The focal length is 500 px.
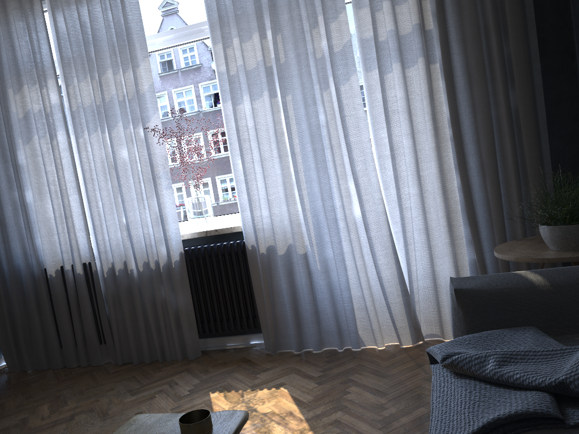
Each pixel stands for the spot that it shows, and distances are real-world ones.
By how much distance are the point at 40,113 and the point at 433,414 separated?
10.5 feet

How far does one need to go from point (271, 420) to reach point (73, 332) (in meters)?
1.98

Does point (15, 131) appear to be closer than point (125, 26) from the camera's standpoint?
No

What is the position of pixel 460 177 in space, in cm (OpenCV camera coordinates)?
(96, -27, 282)

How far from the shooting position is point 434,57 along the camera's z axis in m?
2.77

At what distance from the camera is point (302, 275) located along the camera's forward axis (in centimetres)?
309

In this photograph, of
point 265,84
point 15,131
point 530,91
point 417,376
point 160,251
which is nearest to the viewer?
point 417,376

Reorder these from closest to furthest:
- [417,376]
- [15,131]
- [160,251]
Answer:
[417,376] < [160,251] < [15,131]

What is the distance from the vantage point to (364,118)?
2.93 meters

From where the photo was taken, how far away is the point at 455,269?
2915mm

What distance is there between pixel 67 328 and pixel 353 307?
2.07 metres

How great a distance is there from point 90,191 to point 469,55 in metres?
2.51

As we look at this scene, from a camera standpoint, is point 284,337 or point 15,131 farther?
point 15,131

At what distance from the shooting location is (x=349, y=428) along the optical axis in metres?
2.11

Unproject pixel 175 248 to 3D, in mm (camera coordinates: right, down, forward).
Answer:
(-754, 154, 3301)

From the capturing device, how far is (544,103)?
8.97ft

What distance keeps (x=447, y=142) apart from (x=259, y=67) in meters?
1.20

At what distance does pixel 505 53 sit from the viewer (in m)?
2.74

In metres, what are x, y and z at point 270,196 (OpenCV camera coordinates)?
(-0.12, -0.18, 3.08)

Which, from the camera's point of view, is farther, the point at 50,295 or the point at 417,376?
the point at 50,295

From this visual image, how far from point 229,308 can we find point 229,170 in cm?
98

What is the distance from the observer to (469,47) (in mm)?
2744

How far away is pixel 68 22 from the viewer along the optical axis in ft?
10.7
